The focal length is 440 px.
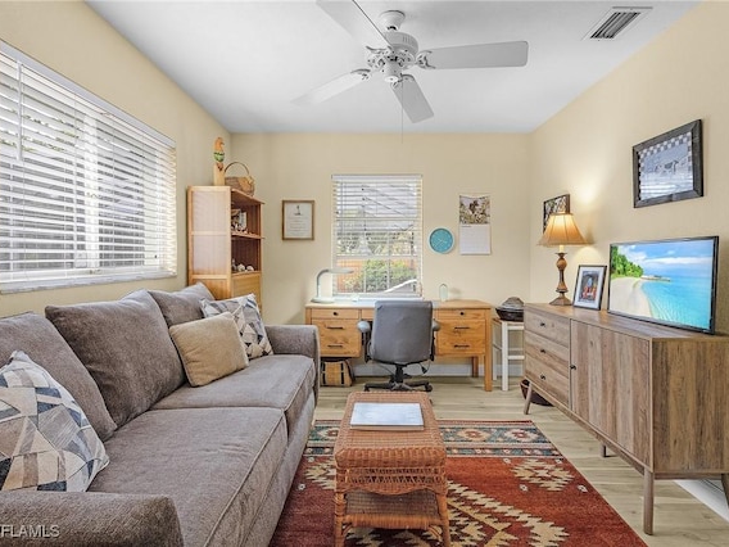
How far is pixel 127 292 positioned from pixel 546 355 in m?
2.72

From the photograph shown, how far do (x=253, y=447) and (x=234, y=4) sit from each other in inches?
83.2

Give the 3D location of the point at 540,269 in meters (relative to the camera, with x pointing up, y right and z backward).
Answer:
(0.04, 1.72, -4.18)

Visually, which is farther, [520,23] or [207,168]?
[207,168]

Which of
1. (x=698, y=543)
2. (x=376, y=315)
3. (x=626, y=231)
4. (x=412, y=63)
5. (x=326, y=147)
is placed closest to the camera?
(x=698, y=543)

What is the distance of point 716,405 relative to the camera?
6.03 ft

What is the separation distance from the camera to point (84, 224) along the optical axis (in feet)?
7.69

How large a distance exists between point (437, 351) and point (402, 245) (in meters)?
1.19

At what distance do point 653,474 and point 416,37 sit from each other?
2537 millimetres

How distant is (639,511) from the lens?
202 centimetres

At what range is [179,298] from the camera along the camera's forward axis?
2.70 meters

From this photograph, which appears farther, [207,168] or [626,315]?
[207,168]

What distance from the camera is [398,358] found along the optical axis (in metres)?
3.54

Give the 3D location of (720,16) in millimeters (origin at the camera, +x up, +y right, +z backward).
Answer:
(1212, 1679, -1993)

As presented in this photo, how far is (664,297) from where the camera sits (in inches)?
84.8

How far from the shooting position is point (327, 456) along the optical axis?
2.64 meters

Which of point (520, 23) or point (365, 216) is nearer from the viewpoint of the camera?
point (520, 23)

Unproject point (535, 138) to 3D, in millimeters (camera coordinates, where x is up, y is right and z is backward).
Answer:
(1347, 1708, -4287)

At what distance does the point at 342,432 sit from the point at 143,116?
2.34 metres

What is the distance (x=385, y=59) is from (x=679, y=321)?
195 cm

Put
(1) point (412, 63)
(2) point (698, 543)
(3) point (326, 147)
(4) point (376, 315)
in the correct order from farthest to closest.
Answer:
(3) point (326, 147) → (4) point (376, 315) → (1) point (412, 63) → (2) point (698, 543)

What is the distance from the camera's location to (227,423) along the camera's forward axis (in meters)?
1.76

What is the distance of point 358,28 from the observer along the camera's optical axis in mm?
1986
